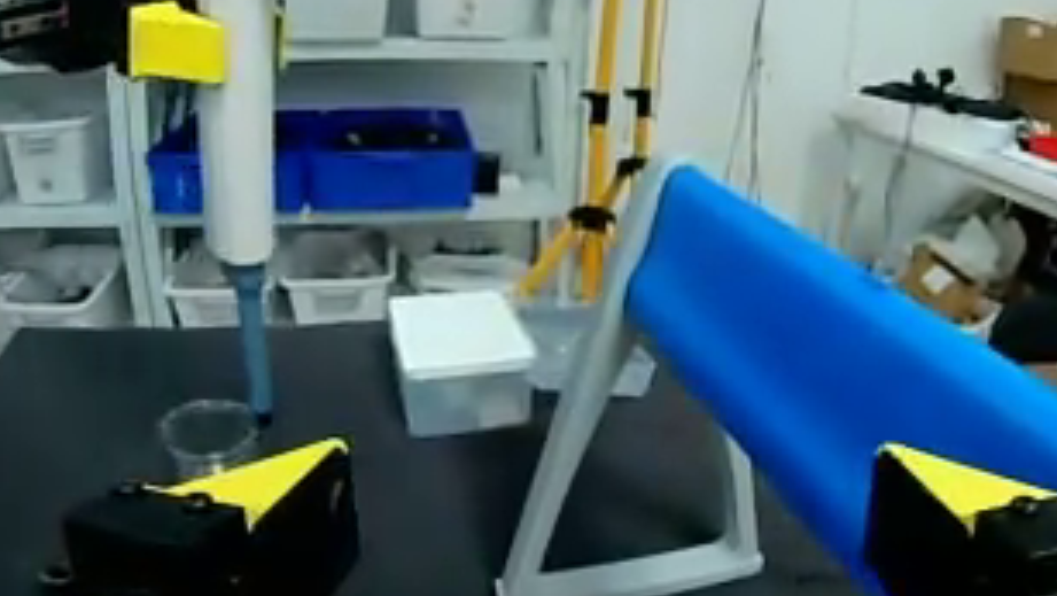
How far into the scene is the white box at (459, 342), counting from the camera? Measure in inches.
22.1 inches.

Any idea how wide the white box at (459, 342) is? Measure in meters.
0.106 meters.

